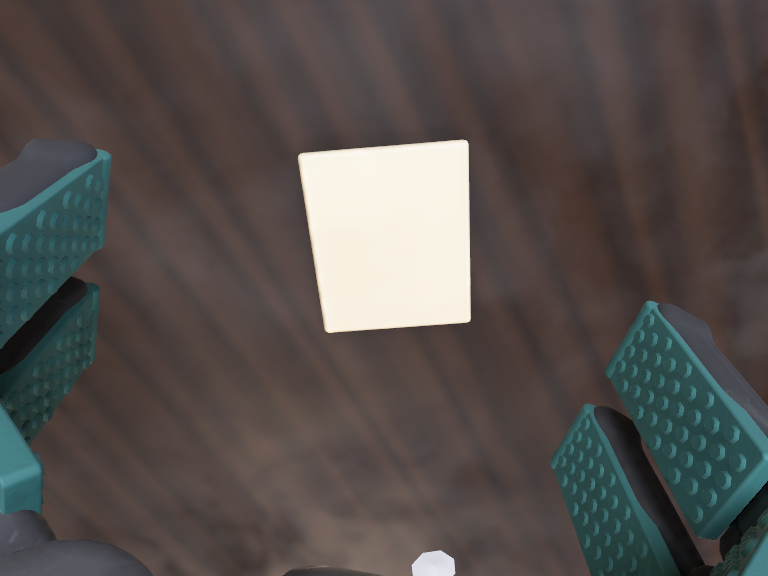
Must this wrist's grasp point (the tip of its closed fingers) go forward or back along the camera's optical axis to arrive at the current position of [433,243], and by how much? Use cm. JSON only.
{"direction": "forward", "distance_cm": 4.1}

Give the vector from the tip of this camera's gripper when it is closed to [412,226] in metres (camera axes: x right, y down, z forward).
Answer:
(0.013, -0.027, 0.038)

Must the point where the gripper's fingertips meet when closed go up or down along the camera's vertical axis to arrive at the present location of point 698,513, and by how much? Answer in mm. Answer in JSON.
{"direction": "down", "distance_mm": 29}

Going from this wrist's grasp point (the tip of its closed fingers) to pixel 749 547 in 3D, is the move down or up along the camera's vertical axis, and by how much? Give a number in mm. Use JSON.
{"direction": "down", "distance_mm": 23}

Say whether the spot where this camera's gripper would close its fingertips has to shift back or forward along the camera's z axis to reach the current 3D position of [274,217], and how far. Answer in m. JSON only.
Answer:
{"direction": "forward", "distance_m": 0.040}

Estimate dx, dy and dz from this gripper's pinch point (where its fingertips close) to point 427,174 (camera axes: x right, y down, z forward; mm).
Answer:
(16, -40, 30)

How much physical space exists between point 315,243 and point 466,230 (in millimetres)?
43

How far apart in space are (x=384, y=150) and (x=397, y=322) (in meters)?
0.055

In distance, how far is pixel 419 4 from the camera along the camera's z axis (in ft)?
0.485

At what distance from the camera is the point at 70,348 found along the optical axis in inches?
4.80

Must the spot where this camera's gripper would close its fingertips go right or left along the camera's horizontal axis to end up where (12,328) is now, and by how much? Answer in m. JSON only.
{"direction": "left", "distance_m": 0.053}

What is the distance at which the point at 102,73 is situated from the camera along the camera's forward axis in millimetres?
155

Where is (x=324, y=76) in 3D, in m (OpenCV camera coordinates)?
(-0.015, -0.054, 0.156)

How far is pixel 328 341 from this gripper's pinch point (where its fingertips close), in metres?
0.063

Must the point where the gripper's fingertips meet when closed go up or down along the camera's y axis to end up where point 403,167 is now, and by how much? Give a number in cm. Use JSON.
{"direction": "up", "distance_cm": 4.2}

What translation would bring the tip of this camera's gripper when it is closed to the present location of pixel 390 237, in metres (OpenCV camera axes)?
(0.006, -0.024, 0.040)

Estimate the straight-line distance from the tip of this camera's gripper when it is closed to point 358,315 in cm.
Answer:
5.3

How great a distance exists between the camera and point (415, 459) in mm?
223

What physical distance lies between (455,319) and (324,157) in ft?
0.210

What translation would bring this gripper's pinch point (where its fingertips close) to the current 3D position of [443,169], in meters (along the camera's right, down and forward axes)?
(0.021, -0.041, 0.030)
